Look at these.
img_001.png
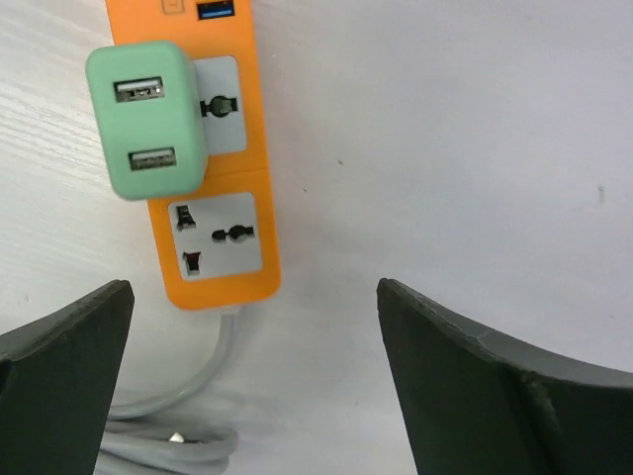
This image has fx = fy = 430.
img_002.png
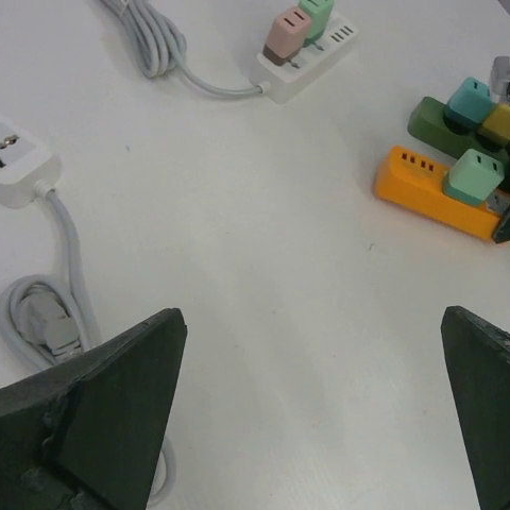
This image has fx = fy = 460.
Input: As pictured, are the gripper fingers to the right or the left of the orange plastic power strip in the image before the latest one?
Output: right
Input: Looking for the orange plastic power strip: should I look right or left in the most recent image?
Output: right
